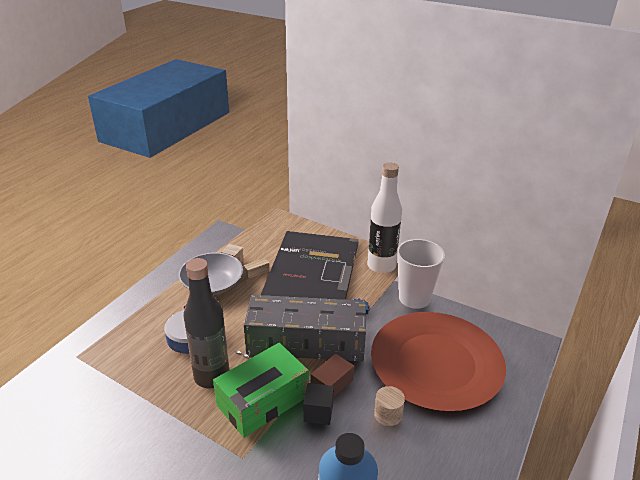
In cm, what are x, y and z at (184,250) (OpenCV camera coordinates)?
(-29.2, 2.3, 126.5)

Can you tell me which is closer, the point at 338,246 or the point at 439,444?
the point at 439,444

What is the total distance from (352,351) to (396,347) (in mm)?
85

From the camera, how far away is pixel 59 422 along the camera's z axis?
89.9 cm

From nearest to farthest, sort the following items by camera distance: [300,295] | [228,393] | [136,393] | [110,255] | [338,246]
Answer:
[228,393] → [136,393] → [300,295] → [338,246] → [110,255]

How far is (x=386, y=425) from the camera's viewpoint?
2.955 feet

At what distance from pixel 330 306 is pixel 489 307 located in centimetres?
65.5

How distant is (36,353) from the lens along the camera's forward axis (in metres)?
2.182

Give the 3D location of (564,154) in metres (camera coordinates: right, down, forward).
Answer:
(0.509, -0.178, 1.223)

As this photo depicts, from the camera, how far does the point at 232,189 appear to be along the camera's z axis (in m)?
3.179

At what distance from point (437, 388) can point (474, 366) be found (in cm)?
8.6

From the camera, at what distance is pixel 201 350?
0.905 meters

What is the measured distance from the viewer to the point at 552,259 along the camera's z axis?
1358 millimetres

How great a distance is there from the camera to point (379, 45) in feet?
4.278

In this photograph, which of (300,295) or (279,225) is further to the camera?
(279,225)

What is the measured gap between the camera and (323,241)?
1279 millimetres

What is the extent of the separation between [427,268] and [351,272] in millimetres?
196

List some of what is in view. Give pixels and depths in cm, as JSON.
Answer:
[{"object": "box", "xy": [261, 389], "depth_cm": 87.6}, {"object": "cube", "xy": [318, 403], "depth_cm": 88.2}]
